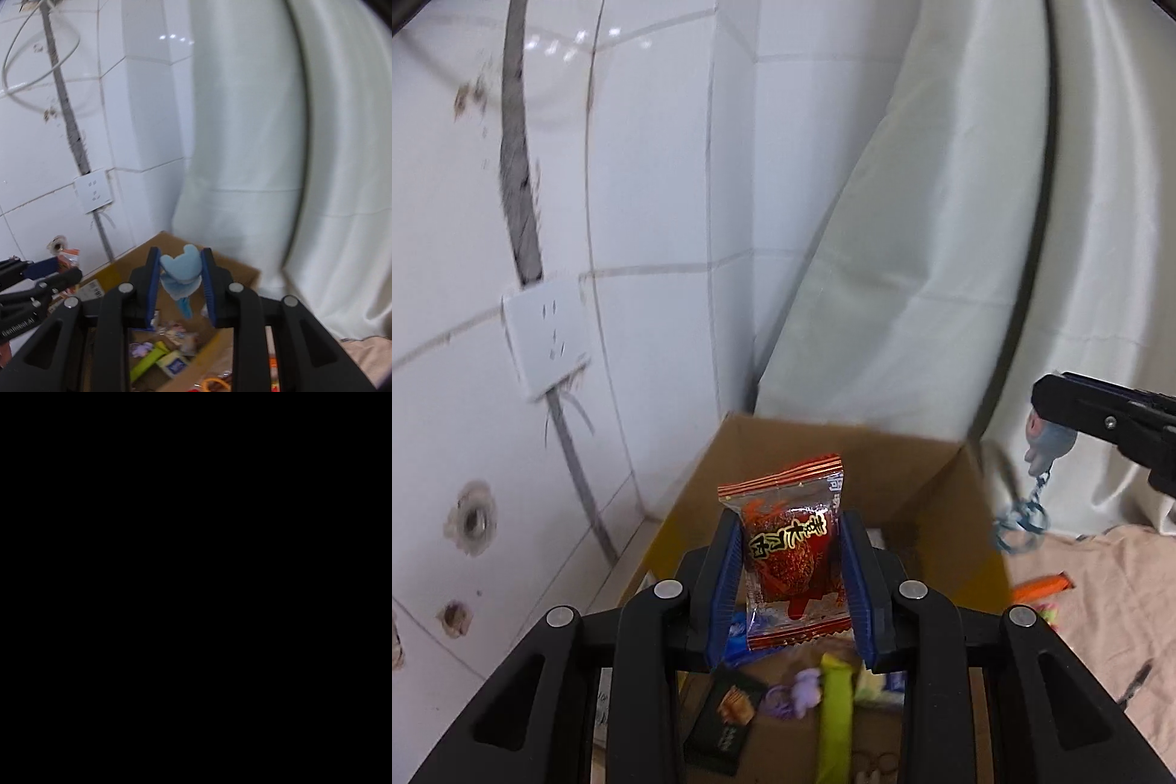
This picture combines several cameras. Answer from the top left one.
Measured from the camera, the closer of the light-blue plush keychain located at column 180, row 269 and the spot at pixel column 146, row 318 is the spot at pixel column 146, row 318.
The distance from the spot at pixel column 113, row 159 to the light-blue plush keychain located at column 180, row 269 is 40 cm.
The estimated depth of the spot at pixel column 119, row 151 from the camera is 39 cm.
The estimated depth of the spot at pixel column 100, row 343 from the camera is 4 cm.
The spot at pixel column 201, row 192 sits 29 cm from the camera.
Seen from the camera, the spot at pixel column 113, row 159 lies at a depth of 42 cm.
